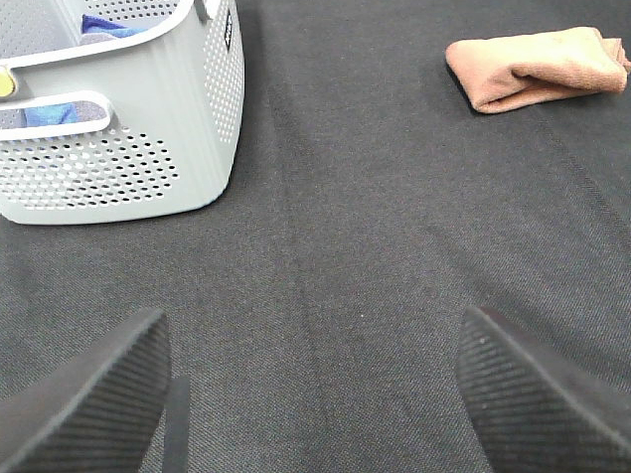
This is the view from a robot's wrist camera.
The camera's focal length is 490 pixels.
Give the depth of the spot at pixel (285, 52) relative to the camera. Tell me briefly.
Approximately 63.2 centimetres.
What's the depth of the spot at pixel (191, 243) in this frame? Tell me briefly.
About 45.2 centimetres.
From where this photo was taken, how far away is the spot at pixel (468, 92)? Tell me briefly.
53.1 centimetres.
The spot at pixel (401, 373): more than 20 centimetres from the lens or not? (Y/N)
Y
Find the distance between the spot at pixel (428, 189) and the camera. Tell me briefly.
About 46.8 centimetres.
